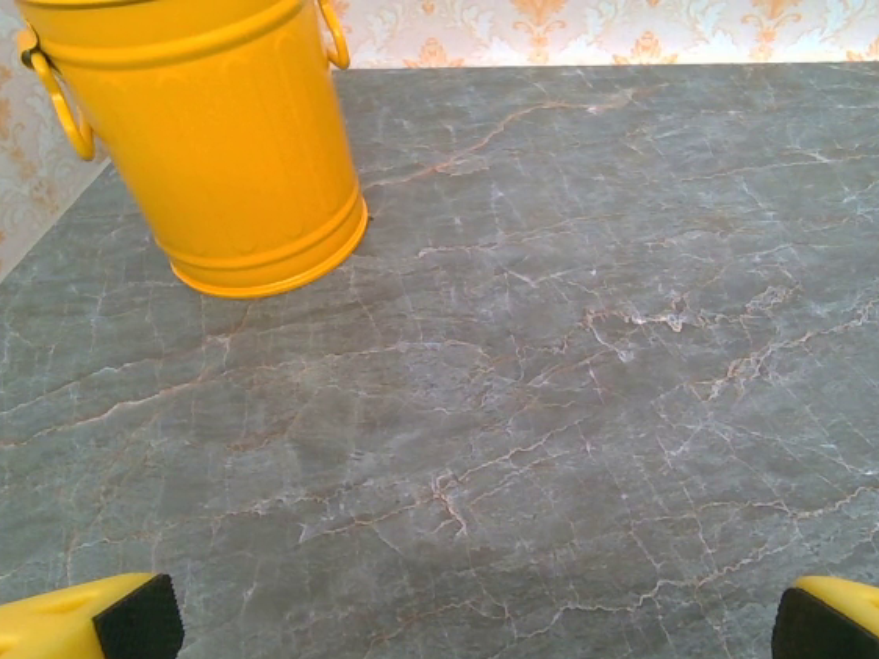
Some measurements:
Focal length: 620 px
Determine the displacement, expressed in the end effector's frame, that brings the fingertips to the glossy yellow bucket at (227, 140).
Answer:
8.8 cm to the left, 5.4 cm up and 15.6 cm forward
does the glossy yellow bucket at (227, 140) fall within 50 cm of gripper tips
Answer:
Yes
